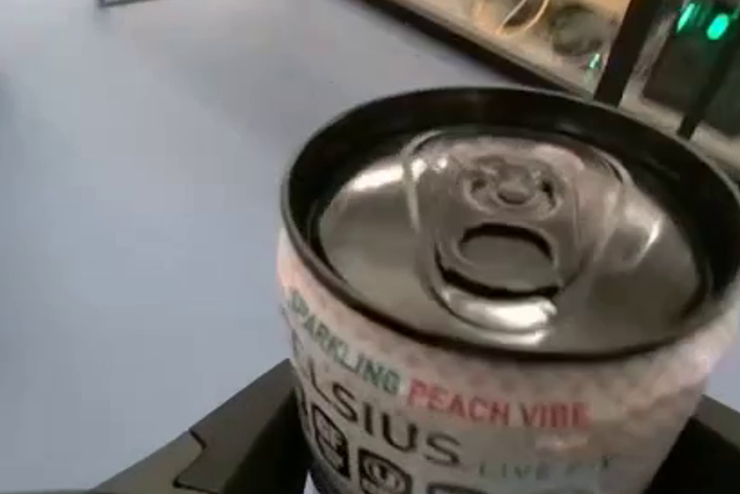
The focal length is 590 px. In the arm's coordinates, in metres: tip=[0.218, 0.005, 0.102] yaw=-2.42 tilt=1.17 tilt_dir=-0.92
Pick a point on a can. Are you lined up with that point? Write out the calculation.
Can: pixel (514, 239)
Spot straight below the gripper: (482, 397)
Error right in the picture ~ -0.005 m (as if seen from straight overhead; perspective puts the point's pixel right of the landing spot)
Error up in the picture ~ -0.006 m (as if seen from straight overhead; perspective puts the point's pixel above the landing spot)
Picture right, in the arm's axes = (cos(yaw), sin(yaw)) = (cos(-2.42), sin(-2.42)) = (-0.751, -0.661)
Picture up, in the arm's axes = (-sin(yaw), cos(yaw)) = (0.661, -0.751)
Move = error right * picture right + error up * picture up = -0.005 * (-0.751, -0.661) + (-0.006) * (0.661, -0.751) = (0.000, 0.008) m
Target = tip + move = (0.218, 0.005) + (0.000, 0.008) = (0.218, 0.013) m
Length of the move = sqrt(0.000**2 + 0.008**2) = 0.008 m
Lined up (within 0.02 m)? 0.008 < 0.02, so yes
